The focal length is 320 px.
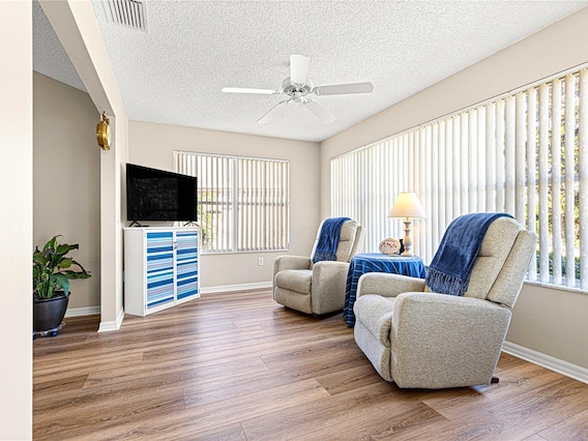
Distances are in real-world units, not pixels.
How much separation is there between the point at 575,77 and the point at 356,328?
2.32 meters

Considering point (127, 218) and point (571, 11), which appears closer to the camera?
point (571, 11)

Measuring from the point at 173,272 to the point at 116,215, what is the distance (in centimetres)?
107

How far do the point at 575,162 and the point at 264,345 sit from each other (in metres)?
2.62

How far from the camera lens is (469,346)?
1.87 meters

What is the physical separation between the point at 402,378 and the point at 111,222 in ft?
9.18

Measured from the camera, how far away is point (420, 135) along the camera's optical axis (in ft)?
11.3

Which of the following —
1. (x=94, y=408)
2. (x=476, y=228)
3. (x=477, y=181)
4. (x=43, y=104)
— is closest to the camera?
(x=94, y=408)

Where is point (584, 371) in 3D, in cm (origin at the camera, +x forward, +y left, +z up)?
(206, -186, -97)

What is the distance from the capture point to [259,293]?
4.61 metres

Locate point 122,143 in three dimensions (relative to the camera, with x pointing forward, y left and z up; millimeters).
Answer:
(3679, 1976, 889)

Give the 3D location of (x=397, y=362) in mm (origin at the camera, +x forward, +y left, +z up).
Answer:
(1857, -596, -824)

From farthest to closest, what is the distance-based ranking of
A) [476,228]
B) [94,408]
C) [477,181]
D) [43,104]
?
[43,104]
[477,181]
[476,228]
[94,408]

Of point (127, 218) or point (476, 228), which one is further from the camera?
point (127, 218)

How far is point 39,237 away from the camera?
340cm

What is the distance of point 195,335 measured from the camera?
2895 millimetres

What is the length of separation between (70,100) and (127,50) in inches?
58.2

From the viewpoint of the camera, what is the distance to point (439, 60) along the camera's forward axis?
273 cm

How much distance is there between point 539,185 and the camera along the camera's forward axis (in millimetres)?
2361

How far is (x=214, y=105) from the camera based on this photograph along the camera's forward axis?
371 cm

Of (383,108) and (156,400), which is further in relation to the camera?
(383,108)

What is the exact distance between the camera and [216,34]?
2.34 m

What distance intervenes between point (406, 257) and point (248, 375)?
185cm
